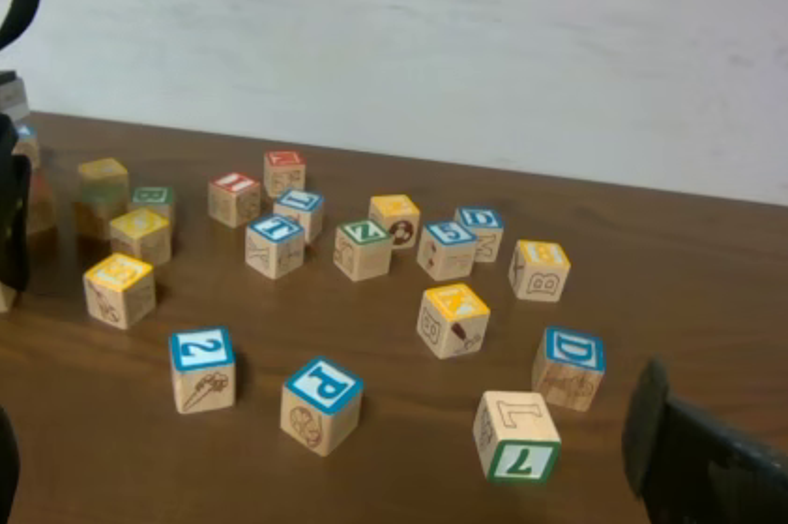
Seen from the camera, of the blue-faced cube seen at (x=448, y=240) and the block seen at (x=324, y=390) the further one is the blue-faced cube.
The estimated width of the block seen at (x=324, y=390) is 4.2 cm.
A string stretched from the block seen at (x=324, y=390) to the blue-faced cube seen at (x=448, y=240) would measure 17.4 cm.
